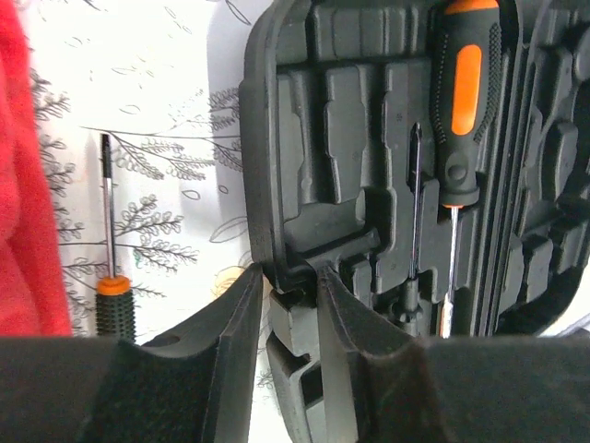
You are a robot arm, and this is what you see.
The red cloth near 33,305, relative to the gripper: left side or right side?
left
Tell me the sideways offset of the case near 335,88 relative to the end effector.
right: 1.7cm
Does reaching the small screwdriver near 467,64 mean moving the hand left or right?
right
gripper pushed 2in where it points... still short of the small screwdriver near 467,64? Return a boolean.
true
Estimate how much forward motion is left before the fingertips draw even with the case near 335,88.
3.8cm
